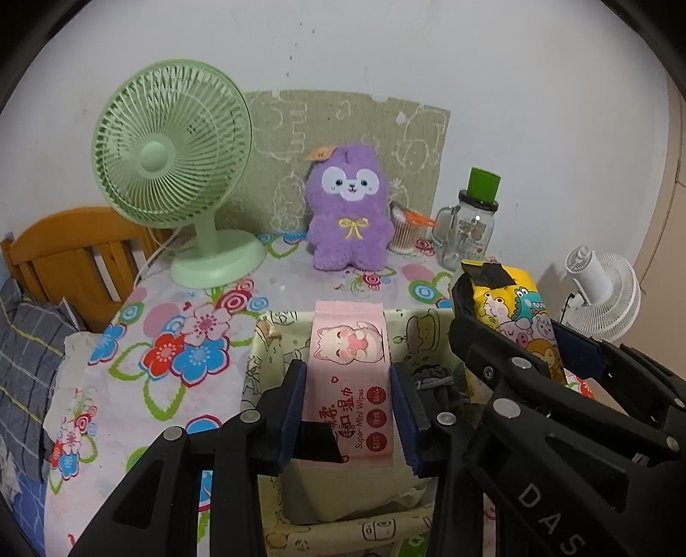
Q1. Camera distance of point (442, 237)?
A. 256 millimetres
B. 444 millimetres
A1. B.

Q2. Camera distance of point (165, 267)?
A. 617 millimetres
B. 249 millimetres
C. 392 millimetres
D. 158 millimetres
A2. C.

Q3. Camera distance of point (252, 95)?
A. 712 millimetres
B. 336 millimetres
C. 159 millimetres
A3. B.

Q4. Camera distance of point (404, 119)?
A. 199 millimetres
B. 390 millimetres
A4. B.

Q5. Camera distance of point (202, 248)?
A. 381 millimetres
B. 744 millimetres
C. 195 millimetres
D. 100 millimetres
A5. A.

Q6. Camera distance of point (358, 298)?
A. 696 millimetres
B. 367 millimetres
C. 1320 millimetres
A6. B.

